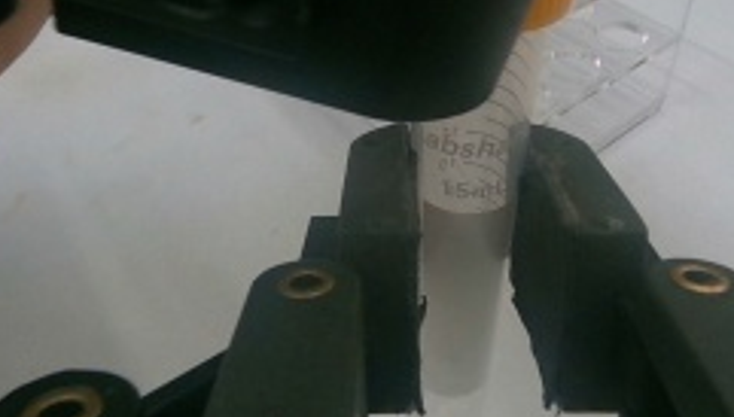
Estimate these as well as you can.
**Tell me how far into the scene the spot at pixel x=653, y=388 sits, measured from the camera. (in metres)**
0.071 metres

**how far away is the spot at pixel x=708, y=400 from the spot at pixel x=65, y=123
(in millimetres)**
266 millimetres

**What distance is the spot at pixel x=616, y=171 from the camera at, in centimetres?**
22.2 centimetres

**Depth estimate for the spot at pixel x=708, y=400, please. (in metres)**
0.056 metres

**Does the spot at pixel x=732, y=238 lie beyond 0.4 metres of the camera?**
no

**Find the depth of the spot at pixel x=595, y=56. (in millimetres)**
215 millimetres

